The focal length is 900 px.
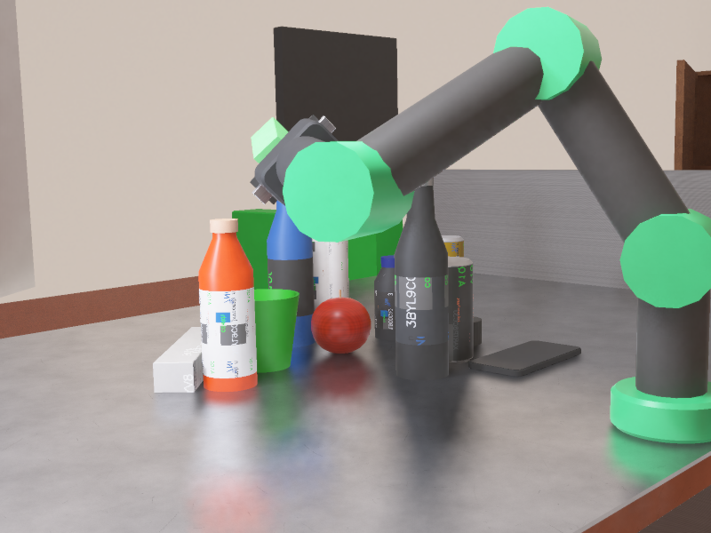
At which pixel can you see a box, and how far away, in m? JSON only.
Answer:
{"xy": [180, 365], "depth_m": 0.958}

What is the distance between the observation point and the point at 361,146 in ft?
2.345

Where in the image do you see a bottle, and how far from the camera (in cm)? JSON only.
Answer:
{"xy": [421, 293], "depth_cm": 97.8}

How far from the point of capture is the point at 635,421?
781mm

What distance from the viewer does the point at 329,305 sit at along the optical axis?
3.644 ft

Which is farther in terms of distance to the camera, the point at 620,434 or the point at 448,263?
the point at 448,263

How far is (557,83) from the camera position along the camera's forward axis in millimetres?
776

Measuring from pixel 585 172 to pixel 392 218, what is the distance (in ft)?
0.617

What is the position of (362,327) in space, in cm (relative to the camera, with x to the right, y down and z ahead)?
(0.8, 7.5, 110.5)

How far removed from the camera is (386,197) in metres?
0.708

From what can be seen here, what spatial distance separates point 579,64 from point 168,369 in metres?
0.520

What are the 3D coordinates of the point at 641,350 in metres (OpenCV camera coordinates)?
(0.255, 0.075, 0.799)

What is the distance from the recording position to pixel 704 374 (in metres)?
0.786

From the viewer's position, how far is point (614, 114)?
783 mm

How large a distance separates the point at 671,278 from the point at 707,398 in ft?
0.371

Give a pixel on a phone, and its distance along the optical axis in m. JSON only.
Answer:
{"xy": [524, 358], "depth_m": 1.049}

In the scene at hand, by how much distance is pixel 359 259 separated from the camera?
232.9cm

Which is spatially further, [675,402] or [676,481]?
[675,402]

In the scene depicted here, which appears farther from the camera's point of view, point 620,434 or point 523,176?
point 523,176

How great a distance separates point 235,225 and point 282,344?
6.44 inches
